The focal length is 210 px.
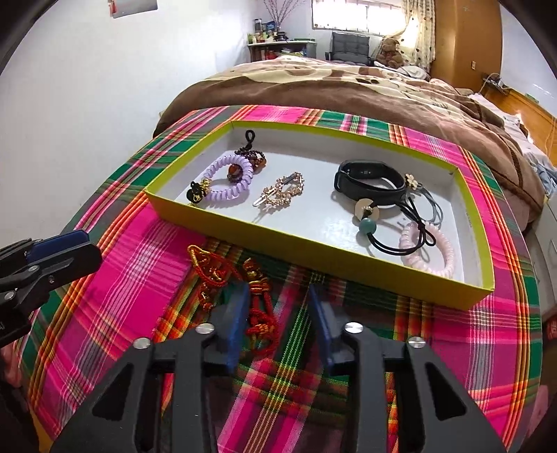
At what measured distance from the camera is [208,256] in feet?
0.444

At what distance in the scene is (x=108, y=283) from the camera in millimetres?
139

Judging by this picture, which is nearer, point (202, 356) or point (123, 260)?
point (202, 356)

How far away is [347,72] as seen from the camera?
32.30 inches

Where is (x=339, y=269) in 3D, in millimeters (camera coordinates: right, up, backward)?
(38, -22, -125)

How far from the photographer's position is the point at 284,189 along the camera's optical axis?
0.191m

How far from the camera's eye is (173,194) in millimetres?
194

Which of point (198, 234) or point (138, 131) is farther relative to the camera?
point (138, 131)

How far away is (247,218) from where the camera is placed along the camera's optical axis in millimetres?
172

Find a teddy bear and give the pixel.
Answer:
(390, 52)

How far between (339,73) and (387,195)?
1.012 m

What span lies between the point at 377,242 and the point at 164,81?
70.38 inches

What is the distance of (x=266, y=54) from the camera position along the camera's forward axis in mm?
1925

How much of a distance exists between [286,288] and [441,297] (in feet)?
0.345

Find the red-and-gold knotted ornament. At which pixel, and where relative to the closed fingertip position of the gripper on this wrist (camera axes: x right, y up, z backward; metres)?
(258, 296), offset (-0.013, -0.003, -0.001)

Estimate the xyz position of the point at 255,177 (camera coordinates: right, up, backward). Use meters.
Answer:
(-0.021, 0.056, -0.207)

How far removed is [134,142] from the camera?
3.753ft

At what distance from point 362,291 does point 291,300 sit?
4.7 cm

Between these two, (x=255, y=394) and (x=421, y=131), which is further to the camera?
(x=421, y=131)
